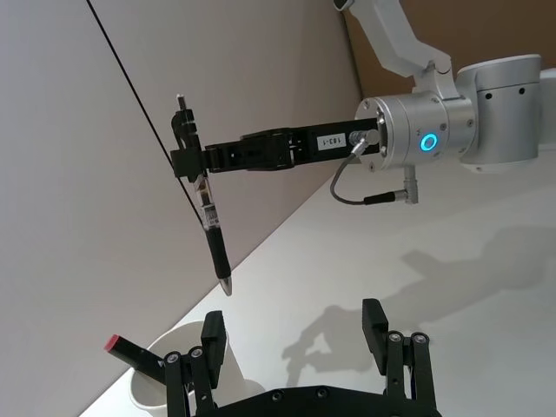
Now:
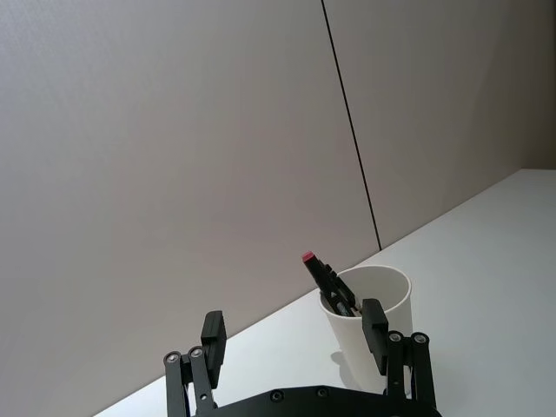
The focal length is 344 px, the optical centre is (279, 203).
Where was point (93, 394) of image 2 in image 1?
out of view
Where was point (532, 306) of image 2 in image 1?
[357, 306]
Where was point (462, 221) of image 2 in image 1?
[299, 227]
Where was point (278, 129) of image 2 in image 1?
[71, 176]
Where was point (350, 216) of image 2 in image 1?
[186, 250]
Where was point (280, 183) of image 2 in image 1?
[88, 237]
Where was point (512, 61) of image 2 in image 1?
[316, 70]
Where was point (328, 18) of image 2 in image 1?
[112, 42]
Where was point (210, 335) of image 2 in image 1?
on the gripper
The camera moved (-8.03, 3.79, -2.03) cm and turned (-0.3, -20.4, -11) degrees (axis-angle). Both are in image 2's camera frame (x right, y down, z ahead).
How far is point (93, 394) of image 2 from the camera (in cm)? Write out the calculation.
In image 1: out of view, so can't triangulate
Depth ≈ 42.4 cm
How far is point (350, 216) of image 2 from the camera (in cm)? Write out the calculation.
In image 1: (186, 250)
Lens distortion: small
Without the rotation = (186, 250) rotated by (0.3, 20.4, 11) degrees = (303, 240)
Disparity in x = 303 - 350 = -47 px
Pixels from centre = 303 - 279 = 24 px
Depth = (focal length × move right - pixels from centre × move ahead) / disparity = (344 × (-8.03) - 24 × (-2.03)) / (-47) = (-2762.32 - (-48.72)) / (-47) = -2713.6 / (-47) = 57.7 cm
